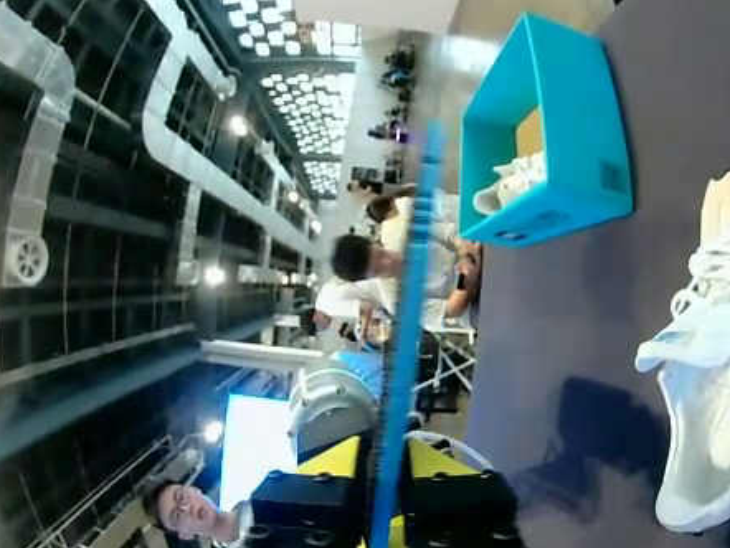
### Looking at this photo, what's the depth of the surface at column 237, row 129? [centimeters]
694.2 centimeters

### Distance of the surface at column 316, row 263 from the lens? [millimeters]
8120 millimeters

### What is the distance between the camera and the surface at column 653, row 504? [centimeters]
21.4 centimeters

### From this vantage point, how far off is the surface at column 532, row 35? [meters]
0.358 meters

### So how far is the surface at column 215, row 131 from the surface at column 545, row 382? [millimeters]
7667 millimeters

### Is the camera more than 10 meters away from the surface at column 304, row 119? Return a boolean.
False

